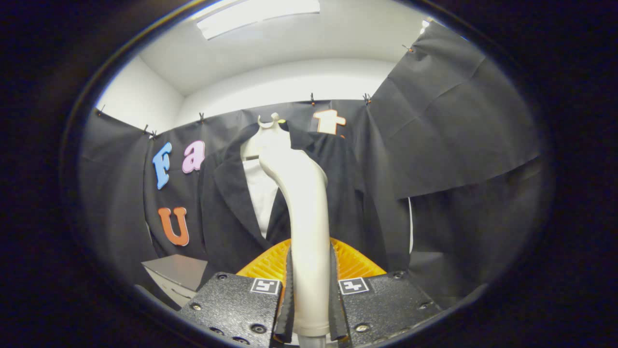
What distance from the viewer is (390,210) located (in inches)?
30.64

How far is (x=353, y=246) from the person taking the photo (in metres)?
0.265

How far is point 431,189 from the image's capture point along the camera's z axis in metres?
0.503

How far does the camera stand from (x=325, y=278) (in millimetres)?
84

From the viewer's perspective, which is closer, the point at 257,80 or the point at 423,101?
the point at 423,101

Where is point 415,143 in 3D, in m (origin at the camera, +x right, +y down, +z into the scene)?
(0.460, -0.169, 0.576)

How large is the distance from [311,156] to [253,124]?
220mm

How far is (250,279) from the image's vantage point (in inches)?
2.43

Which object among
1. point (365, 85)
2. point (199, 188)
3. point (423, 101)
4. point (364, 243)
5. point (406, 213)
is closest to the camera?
point (364, 243)

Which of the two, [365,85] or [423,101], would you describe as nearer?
[423,101]

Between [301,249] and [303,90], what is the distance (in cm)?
127.8

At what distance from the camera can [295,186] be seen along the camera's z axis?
0.127 metres

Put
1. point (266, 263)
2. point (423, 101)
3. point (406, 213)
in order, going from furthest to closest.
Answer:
point (406, 213) > point (423, 101) > point (266, 263)

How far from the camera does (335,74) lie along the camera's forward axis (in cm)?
110.5

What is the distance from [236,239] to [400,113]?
86.4 cm

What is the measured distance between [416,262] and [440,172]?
0.660 metres

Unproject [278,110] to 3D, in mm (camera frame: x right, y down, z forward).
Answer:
(-228, -489, 912)

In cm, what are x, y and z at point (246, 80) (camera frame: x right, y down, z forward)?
(-66.5, -109.5, 115.6)

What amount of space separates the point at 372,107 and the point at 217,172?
1.009m

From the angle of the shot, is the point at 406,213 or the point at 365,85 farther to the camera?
the point at 365,85

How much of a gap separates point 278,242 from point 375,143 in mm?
875

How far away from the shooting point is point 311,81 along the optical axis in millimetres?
1085

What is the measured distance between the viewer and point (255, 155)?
35.5 cm
